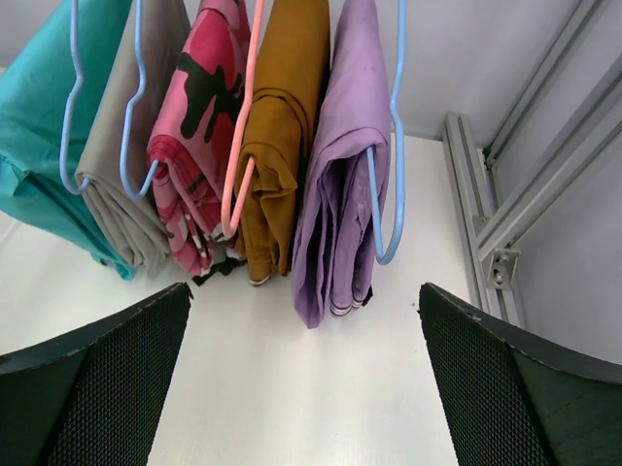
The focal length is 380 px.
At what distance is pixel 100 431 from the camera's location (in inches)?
3.39

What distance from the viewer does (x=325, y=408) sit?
439 millimetres

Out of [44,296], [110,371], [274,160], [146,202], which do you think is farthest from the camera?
[44,296]

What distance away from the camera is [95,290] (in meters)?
0.495

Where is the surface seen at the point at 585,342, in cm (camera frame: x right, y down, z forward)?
(29.7, 11.5, 40.7)

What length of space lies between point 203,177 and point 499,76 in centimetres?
56.0

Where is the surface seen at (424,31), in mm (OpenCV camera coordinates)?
(177, -321, 590)

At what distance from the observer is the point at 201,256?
1.457 ft

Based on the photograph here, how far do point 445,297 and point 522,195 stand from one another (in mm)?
383

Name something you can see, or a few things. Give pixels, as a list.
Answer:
- blue hanger (400, 194)

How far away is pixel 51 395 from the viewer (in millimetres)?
70

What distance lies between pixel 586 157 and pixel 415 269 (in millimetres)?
257

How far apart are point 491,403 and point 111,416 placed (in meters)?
0.091

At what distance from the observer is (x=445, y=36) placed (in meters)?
0.594

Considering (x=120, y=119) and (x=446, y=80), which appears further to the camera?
(x=446, y=80)

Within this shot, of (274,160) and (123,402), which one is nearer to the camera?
(123,402)

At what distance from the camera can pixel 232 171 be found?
0.182 metres

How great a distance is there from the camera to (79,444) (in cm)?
7.8
